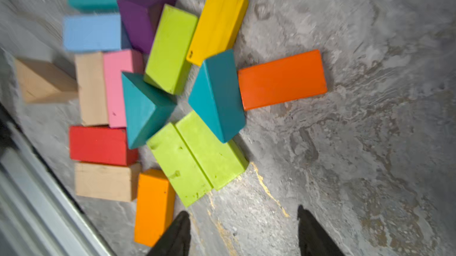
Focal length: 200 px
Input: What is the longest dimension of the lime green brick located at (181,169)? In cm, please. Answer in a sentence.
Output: That's around 5.9 centimetres.
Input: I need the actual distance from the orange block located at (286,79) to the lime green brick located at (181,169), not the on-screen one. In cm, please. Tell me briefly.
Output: ~10.4 centimetres
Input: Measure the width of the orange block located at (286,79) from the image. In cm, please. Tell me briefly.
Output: About 2.8 centimetres.
